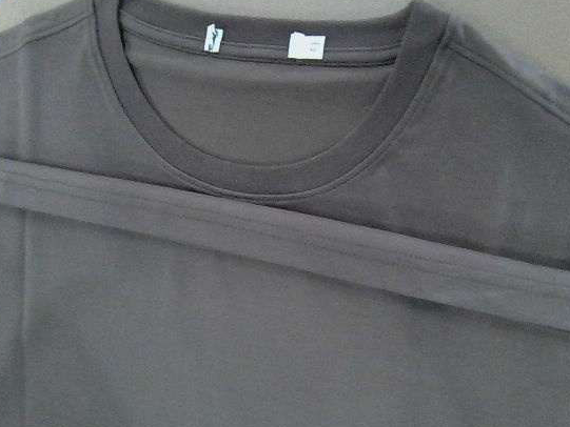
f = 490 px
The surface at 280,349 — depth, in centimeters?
That's 29.6 cm.
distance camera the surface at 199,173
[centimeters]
About 29.2 cm from the camera.
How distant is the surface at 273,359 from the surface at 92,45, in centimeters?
About 22.0 cm apart.
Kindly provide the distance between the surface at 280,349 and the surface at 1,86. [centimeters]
I get 24.4 cm.
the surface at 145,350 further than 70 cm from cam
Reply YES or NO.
NO.
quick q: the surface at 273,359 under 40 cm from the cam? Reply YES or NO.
YES.
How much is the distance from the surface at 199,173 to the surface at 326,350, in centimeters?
I'd say 13.0 cm.
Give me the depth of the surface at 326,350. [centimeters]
About 28.8 cm from the camera.
